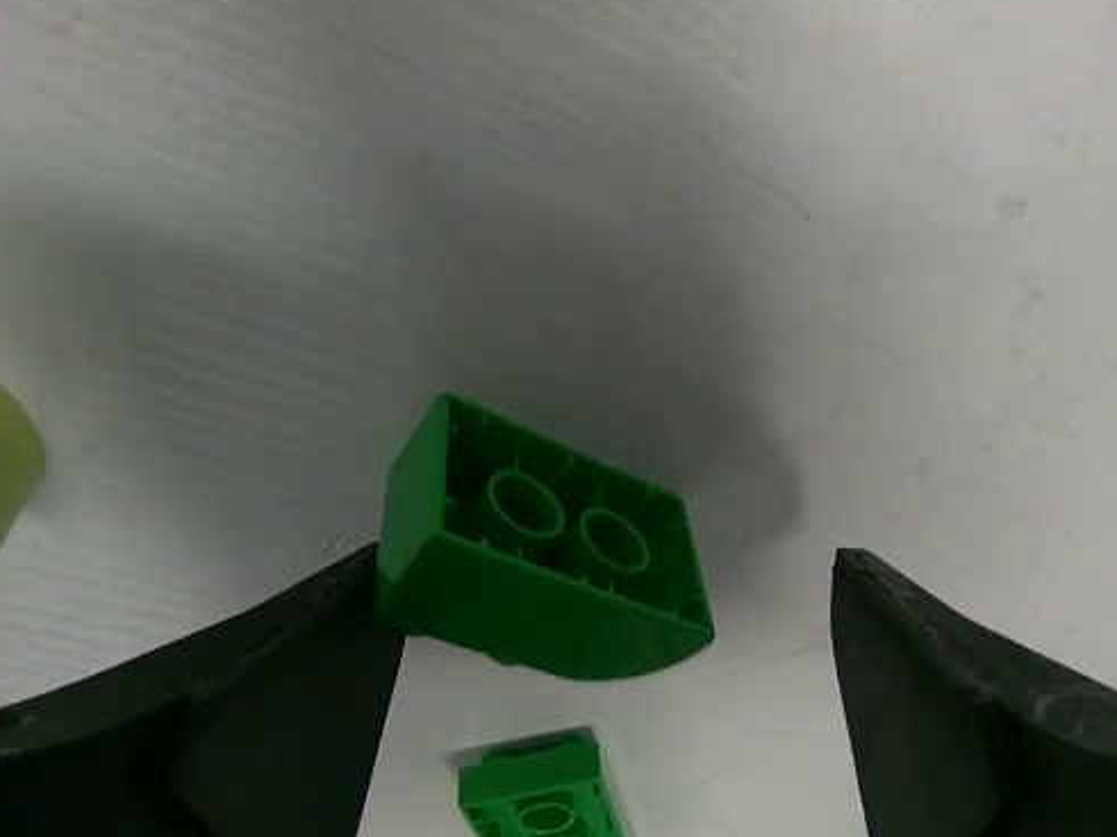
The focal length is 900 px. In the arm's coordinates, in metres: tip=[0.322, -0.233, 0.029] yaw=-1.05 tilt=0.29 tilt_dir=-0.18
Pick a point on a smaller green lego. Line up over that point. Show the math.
Smaller green lego: at (551, 826)
Going straight down, the gripper lands at: (615, 566)
Offset right in the picture ~ -0.016 m
Offset up in the picture ~ -0.086 m
Picture right, in the arm's axes = (cos(yaw), sin(yaw)) = (cos(-1.05), sin(-1.05)) = (0.498, -0.867)
Picture up, in the arm's axes = (-sin(yaw), cos(yaw)) = (0.867, 0.498)
Move = offset right * picture right + offset up * picture up = -0.016 * (0.498, -0.867) + (-0.086) * (0.867, 0.498) = (-0.083, -0.029) m
Goal = tip + move = (0.322, -0.233) + (-0.083, -0.029) = (0.239, -0.262) m
Length of the move = sqrt((-0.083)**2 + (-0.029)**2) = 0.088 m
Already lined up (within 0.02 m)? 0.088 >= 0.02, so no
